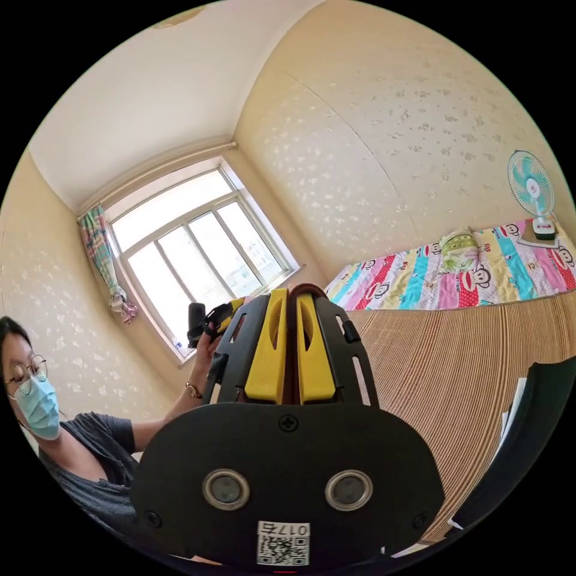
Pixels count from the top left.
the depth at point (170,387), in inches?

57.1

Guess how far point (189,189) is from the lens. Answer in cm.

195.4

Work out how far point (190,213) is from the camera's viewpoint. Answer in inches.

76.6

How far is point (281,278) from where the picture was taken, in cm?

231.6

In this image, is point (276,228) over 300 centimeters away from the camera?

no

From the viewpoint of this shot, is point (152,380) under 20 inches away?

no

